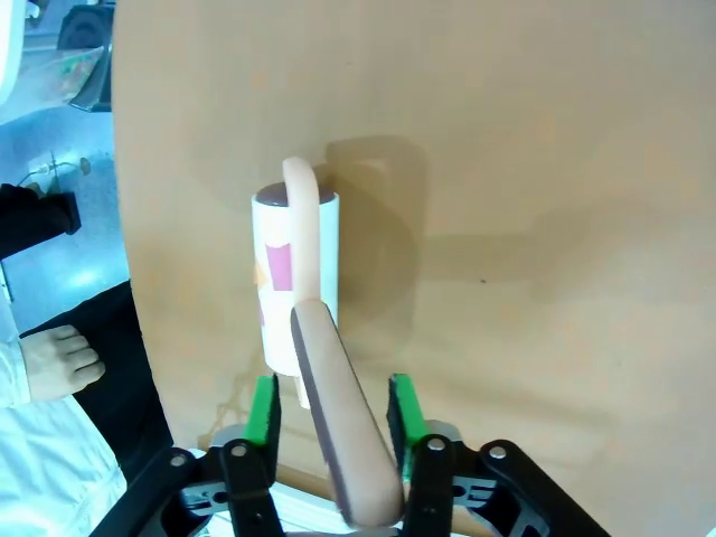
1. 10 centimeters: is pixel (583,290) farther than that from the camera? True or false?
true
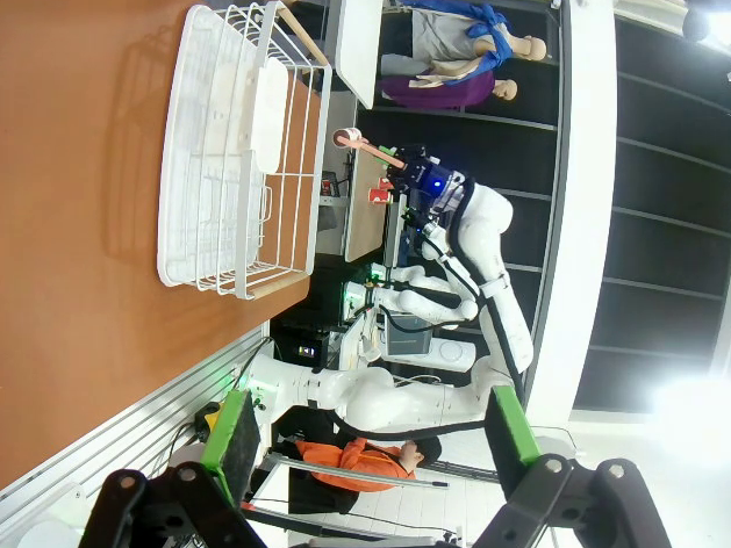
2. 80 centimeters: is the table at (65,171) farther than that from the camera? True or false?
false
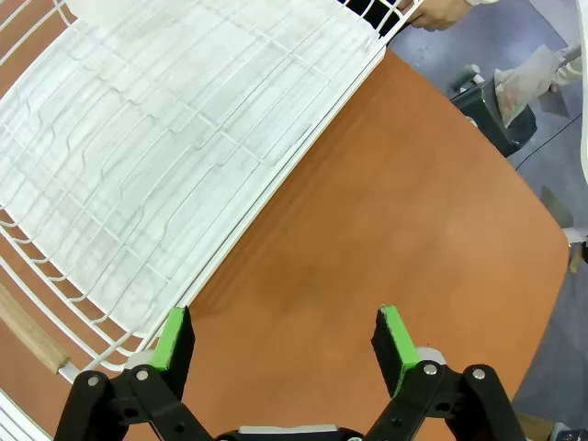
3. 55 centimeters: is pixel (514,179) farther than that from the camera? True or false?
false
